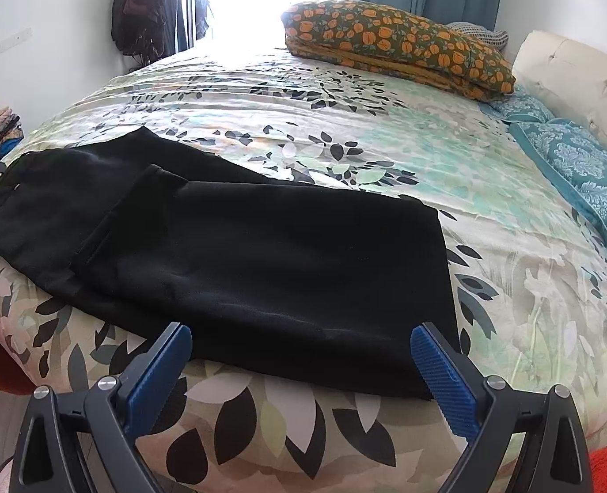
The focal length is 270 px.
<question>Give a pixel on the orange patterned pillow, and its distance along the optical axis in mm.</question>
<answer>(397, 46), 744 millimeters</answer>
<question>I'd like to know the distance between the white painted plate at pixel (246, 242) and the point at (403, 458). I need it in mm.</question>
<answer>Not in frame.</answer>
<question>Is there a leaf-print cover in view? Yes or no?</question>
<answer>Yes.</answer>
<question>Does the point at (449, 371) or the point at (333, 260) sit farther from the camera?</question>
<answer>point at (333, 260)</answer>
